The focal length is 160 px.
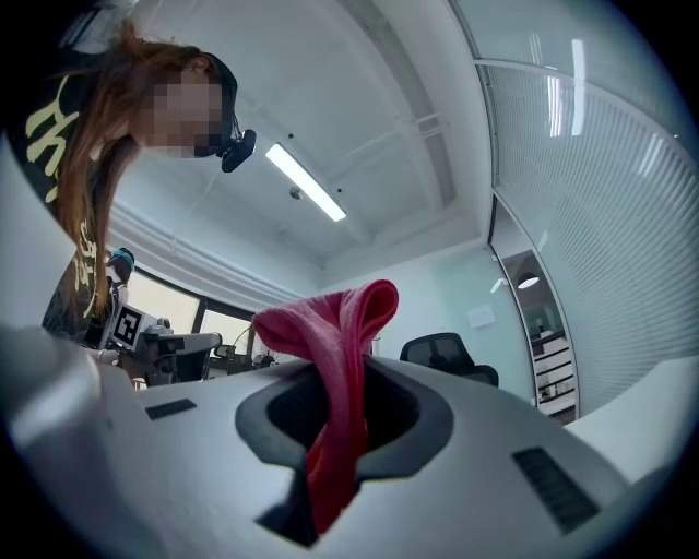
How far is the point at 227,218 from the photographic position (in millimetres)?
2128

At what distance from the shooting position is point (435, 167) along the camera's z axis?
2023 millimetres

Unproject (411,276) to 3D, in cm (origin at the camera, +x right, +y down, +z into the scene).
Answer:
(88.4, 1.6, 231.5)

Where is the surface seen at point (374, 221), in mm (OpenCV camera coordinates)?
(437, -1013, 2950)

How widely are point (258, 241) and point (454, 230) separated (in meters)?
3.164

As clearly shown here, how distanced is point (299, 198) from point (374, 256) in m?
1.630

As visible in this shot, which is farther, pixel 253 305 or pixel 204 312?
pixel 253 305

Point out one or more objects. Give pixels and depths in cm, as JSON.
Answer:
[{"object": "chair", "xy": [449, 354], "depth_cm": 64.0}, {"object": "cloth", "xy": [333, 360], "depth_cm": 7.9}]

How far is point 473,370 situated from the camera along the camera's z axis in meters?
0.577

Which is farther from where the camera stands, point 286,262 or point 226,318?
point 286,262

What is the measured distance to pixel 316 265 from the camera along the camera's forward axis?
138.79 inches

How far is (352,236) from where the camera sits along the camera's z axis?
3.174 meters

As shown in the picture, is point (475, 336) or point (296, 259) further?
point (296, 259)

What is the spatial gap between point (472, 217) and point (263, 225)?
3389 millimetres

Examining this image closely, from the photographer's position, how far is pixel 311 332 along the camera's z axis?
0.279 ft

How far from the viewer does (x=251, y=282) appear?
200.2 centimetres

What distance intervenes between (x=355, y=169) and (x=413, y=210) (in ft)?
4.226

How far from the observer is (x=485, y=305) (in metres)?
1.578
